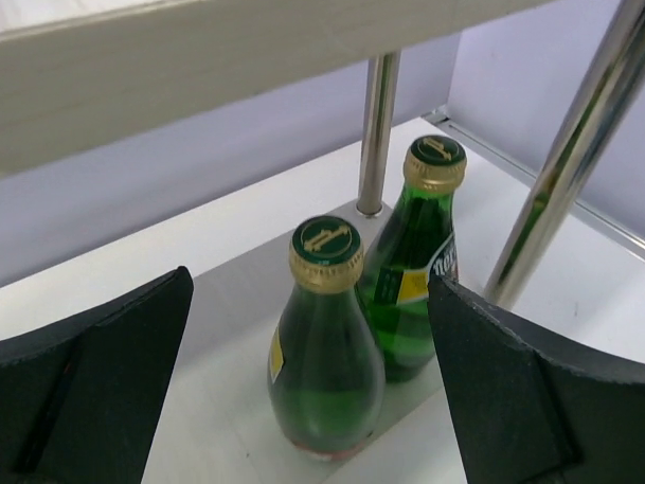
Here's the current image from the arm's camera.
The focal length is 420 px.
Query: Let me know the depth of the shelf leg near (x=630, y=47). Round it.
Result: Around 18 cm
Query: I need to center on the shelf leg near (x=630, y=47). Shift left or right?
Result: Right
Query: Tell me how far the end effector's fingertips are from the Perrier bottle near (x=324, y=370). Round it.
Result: Around 6 cm
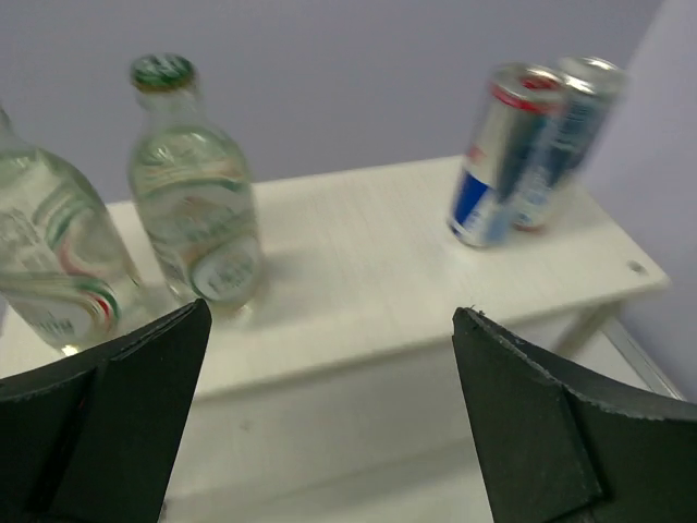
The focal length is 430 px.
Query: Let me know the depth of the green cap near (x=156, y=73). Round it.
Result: Around 19 cm
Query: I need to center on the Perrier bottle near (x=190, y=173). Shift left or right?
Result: Left
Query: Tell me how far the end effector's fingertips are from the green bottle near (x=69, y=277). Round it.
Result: Around 14 cm
